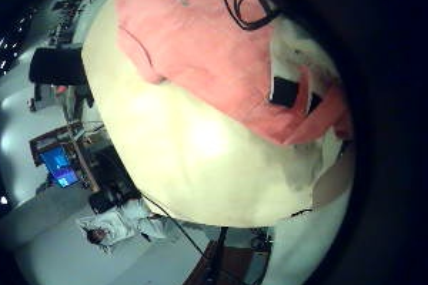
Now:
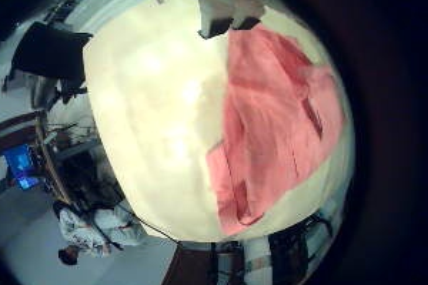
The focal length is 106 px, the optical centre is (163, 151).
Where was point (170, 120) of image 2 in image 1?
[126, 66]
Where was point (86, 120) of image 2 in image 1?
hidden
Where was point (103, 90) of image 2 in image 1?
[94, 74]
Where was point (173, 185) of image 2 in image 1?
[145, 132]
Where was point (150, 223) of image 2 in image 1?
[148, 194]
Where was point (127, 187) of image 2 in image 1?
[121, 152]
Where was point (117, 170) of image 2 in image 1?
[112, 136]
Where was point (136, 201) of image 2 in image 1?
[130, 167]
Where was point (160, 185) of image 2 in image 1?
[137, 137]
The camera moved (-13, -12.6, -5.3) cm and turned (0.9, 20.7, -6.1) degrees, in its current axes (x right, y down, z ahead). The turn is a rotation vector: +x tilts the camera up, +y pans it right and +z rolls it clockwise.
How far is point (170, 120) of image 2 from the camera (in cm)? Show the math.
In image 1: (126, 66)
Lens distortion: too large to triangulate
Depth ≈ 19.9 cm
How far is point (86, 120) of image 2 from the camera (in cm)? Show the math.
In image 1: hidden, so can't triangulate
Depth ≈ 143.4 cm
